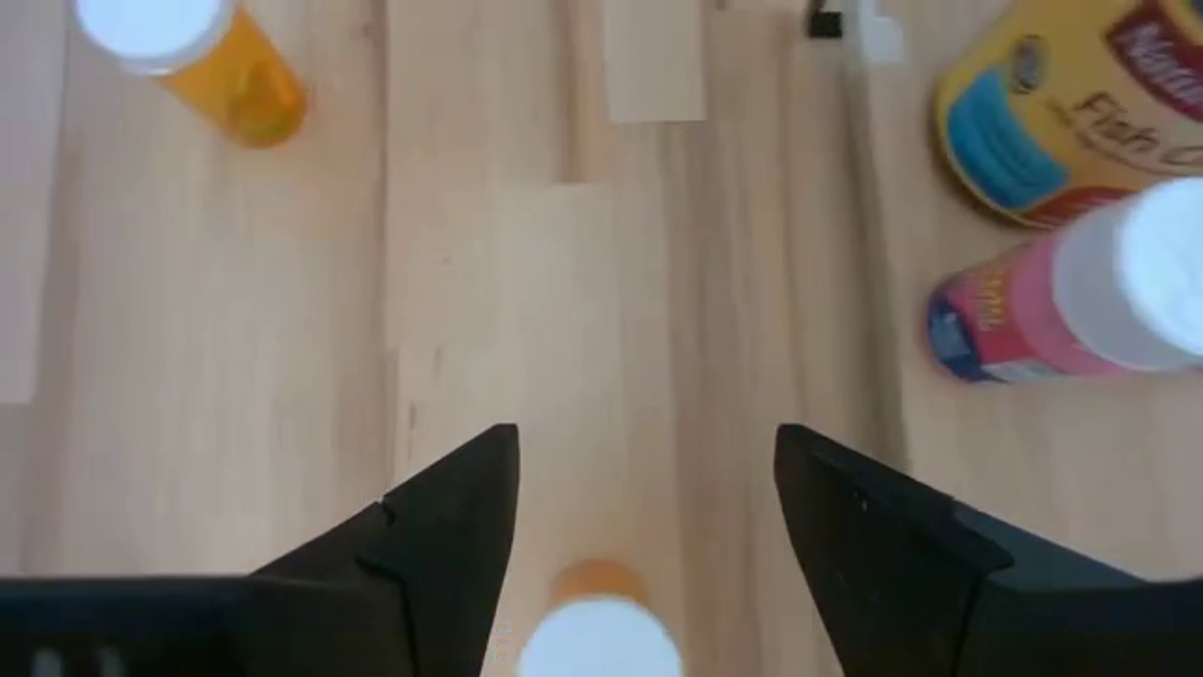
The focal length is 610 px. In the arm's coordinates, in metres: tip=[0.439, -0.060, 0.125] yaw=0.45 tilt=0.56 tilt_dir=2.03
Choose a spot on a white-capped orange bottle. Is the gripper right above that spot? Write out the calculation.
White-capped orange bottle: pixel (600, 636)
Where the gripper would land: (628, 457)
Offset right in the image ≈ -0.011 m
Offset up in the image ≈ -0.047 m
Image right, in the arm's axes = (cos(yaw), sin(yaw)) = (cos(0.45), sin(0.45)) = (0.900, 0.435)
Image up, in the arm's axes = (-sin(yaw), cos(yaw)) = (-0.435, 0.900)
Move = offset right × image right + offset up × image up = -0.011 × (0.900, 0.435) + (-0.047) × (-0.435, 0.900) = (0.011, -0.047) m
Target = tip + move = (0.439, -0.060) + (0.011, -0.047) = (0.450, -0.107) m
Distance to move = √(0.011² + (-0.047)²) = 0.048 m
Lined up (within 0.02 m)? 0.048 ≥ 0.02, so no
